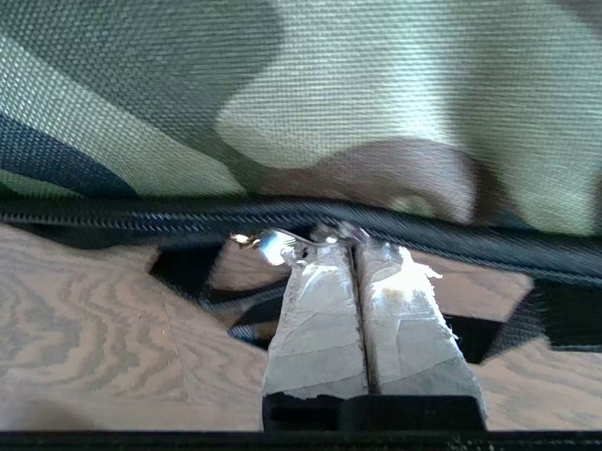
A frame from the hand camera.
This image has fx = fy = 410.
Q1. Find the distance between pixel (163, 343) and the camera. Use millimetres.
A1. Looks like 344mm.

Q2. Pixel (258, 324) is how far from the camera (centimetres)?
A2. Approximately 30.1cm.

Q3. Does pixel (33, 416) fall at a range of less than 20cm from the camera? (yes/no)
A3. No.

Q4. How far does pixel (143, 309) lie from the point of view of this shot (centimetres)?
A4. 33.9cm or so.

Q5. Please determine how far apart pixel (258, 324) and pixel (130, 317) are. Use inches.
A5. Best guess: 4.8in.

